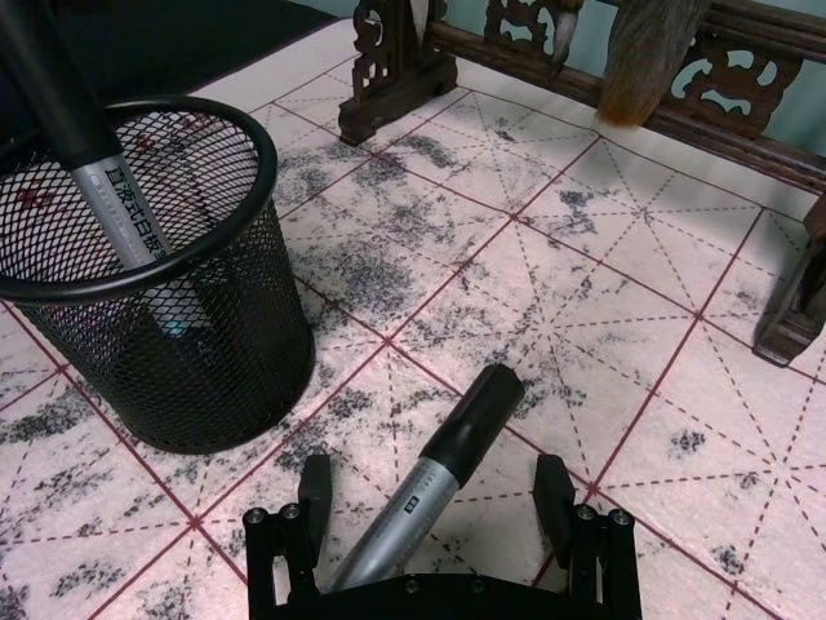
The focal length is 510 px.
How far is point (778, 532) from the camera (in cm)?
17.2
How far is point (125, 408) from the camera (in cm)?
17.0
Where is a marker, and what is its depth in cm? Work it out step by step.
Location: (454, 441)
Edge pixels: (410, 471), (449, 501)
Apparent size = sqrt((449 - 410)**2 + (501 - 471)**2) = 49 px
True size ~ 1.6 cm
Distance from the camera = focal length * true size / apparent size = 510 * 1.6 / 49 = 16.7 cm
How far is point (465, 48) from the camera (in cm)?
27.2
